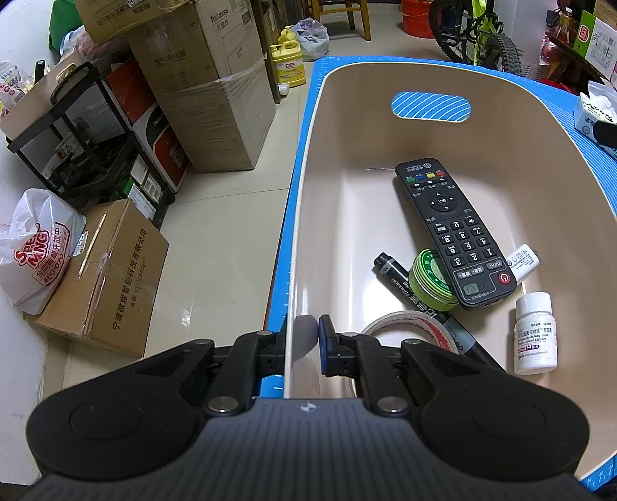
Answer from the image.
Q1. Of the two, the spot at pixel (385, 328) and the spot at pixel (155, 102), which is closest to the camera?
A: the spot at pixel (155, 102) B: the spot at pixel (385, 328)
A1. B

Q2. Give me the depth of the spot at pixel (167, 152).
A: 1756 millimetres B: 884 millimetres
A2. B

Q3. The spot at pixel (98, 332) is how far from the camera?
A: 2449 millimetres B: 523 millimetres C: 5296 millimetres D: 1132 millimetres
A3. B

